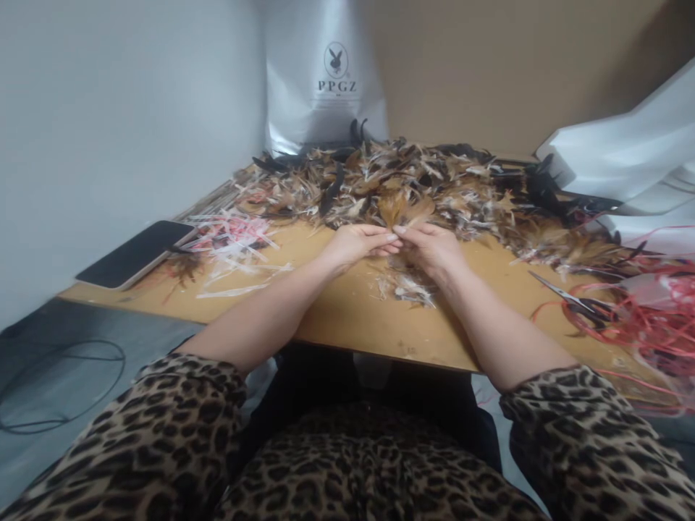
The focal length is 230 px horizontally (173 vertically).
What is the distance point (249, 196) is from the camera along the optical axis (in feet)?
1.624

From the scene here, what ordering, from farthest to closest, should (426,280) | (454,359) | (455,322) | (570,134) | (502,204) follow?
(570,134) > (502,204) > (426,280) > (455,322) > (454,359)

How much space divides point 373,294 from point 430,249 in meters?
0.123

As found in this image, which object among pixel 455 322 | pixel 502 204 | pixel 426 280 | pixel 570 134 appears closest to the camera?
pixel 455 322

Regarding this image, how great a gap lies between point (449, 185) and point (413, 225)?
0.168 metres

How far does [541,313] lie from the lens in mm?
326

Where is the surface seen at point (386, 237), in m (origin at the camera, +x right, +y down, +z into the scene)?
(0.056, -0.043, 0.318)

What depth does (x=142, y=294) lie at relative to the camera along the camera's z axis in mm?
339

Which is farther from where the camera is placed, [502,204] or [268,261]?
[502,204]

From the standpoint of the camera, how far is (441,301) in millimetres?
337

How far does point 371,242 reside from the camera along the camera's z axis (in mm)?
310

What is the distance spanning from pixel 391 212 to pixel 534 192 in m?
0.452

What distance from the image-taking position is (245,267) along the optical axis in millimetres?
371

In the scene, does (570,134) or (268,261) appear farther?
(570,134)

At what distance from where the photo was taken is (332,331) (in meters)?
0.310

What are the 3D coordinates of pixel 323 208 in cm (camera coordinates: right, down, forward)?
(-4.1, -12.7, 41.9)

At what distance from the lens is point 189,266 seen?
36.9cm

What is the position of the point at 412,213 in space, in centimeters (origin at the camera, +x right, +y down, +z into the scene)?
(8.8, -8.5, 30.2)

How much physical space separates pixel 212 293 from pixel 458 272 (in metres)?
0.339

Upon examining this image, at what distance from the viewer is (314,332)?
1.020 feet

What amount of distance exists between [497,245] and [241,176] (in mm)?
594

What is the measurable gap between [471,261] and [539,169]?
47.2 cm
